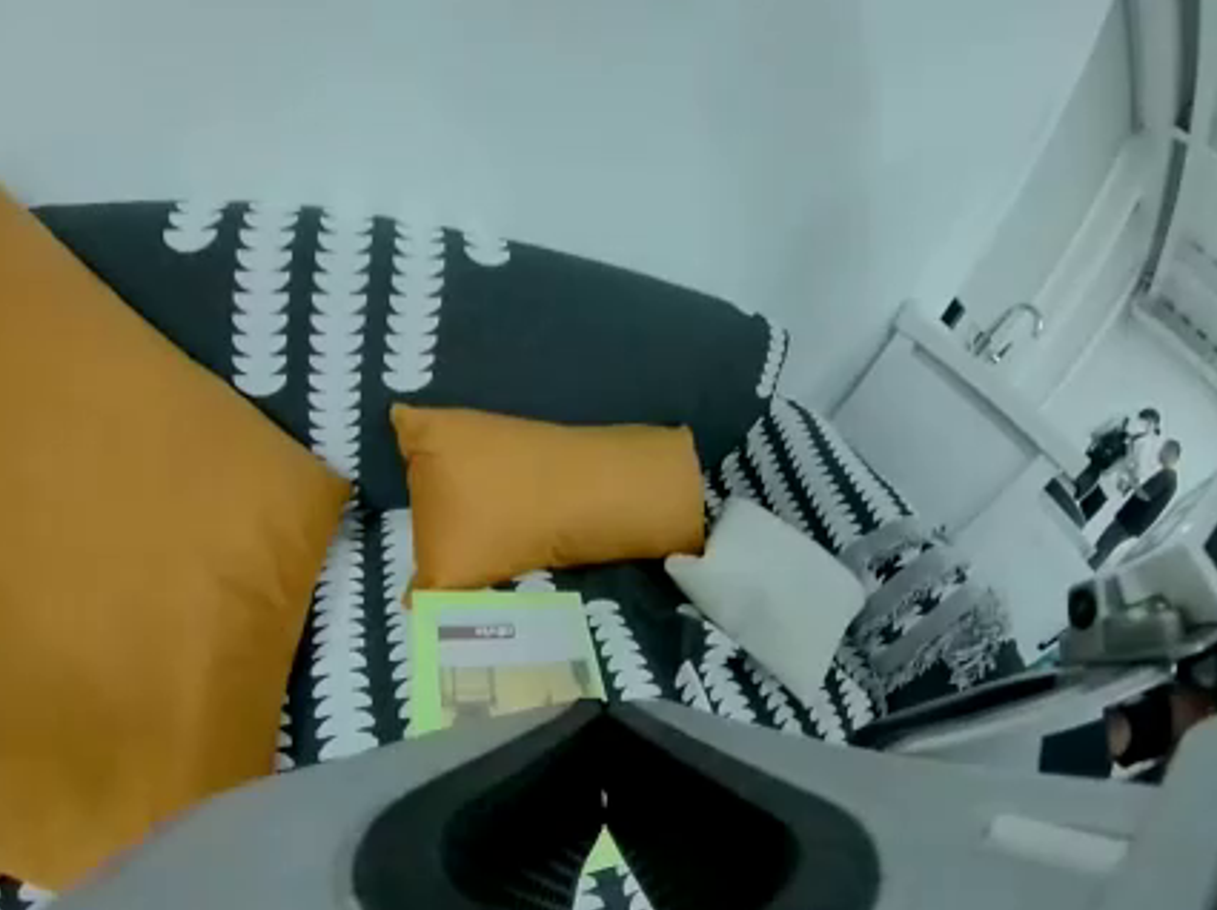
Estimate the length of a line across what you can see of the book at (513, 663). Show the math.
True size ≈ 16.4 cm
Endpoints: (410, 663), (597, 663)
Size in the image = 597 - 410 = 187 px
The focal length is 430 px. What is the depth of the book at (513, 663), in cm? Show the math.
Depth = focal length * true size / size in the image = 430 * 16.4 / 187 = 37.7 cm
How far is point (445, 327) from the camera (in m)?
0.381
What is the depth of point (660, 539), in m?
0.489
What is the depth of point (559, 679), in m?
0.362
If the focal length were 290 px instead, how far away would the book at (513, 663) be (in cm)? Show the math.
Depth = focal length * true size / size in the image = 290 * 16.4 / 187 = 25.4 cm
